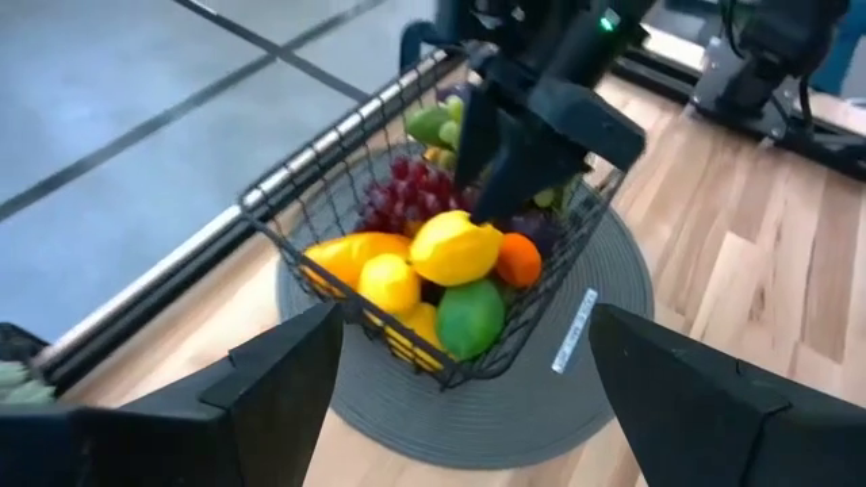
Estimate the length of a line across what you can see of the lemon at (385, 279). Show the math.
True span ≈ 5.1 cm
Edge pixels: (364, 264), (418, 302)
Span in pixels = √((418 − 364)² + (302 − 264)²) = 66 px
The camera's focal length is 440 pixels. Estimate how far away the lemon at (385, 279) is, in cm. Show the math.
Depth = focal length × true span / span in pixels = 440 × 5.1 / 66 = 34.0 cm
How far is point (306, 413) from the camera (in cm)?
8.4
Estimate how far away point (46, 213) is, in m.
1.433
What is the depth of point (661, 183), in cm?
53.2
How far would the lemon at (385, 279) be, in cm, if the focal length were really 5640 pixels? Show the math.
Depth = focal length × true span / span in pixels = 5640 × 5.1 / 66 = 435.8 cm
